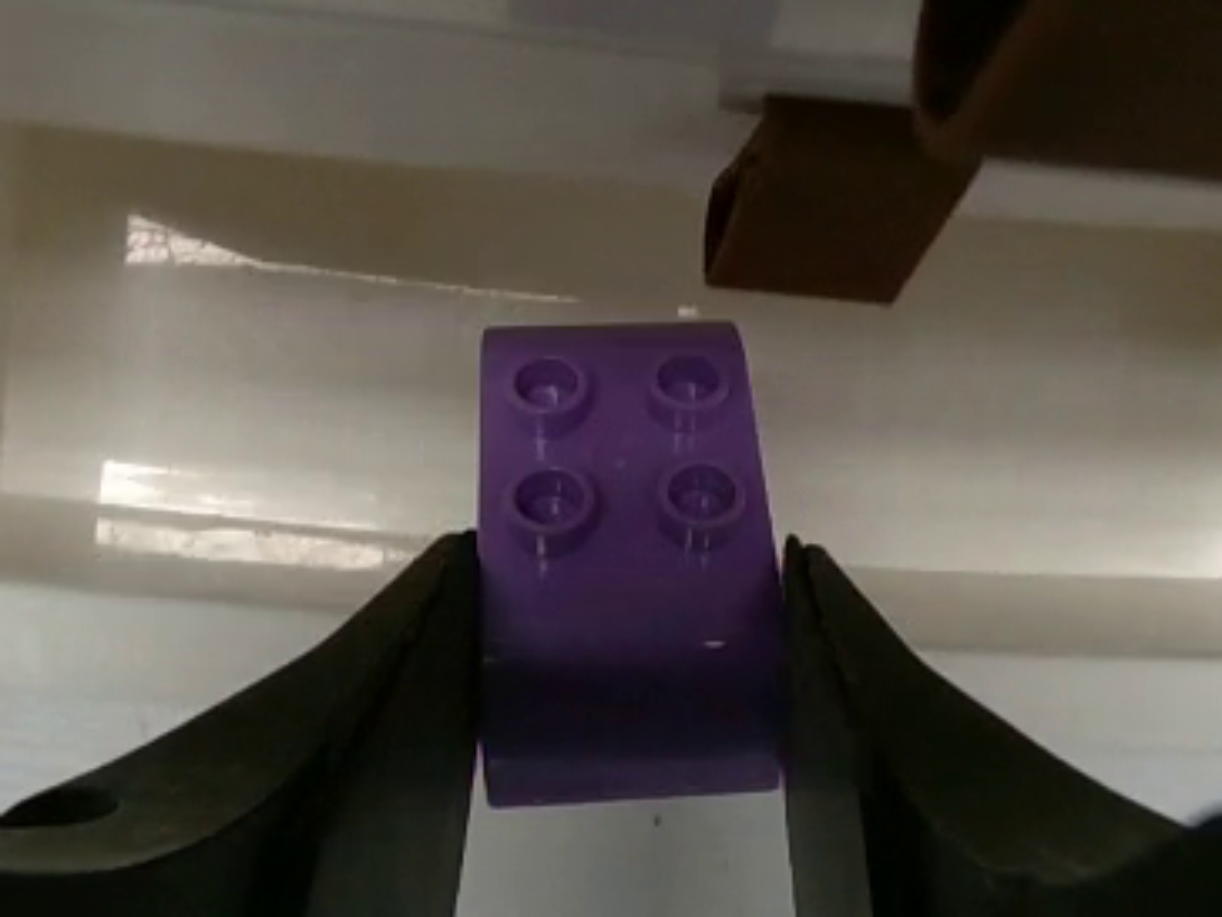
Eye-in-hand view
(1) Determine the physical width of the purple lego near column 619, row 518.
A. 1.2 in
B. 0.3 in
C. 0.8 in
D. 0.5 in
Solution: A
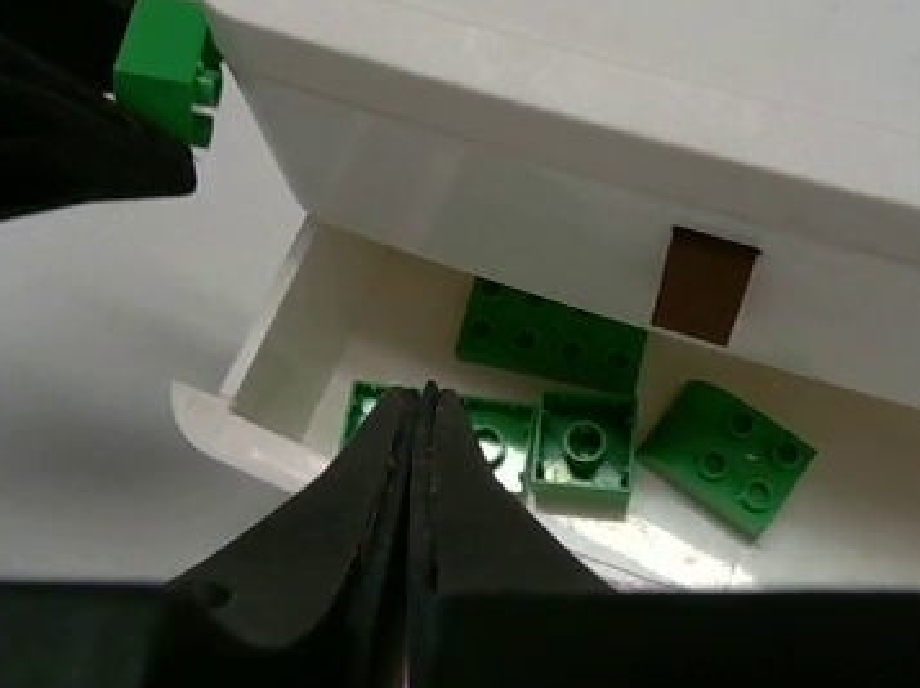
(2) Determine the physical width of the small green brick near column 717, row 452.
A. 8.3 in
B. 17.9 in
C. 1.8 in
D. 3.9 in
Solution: C
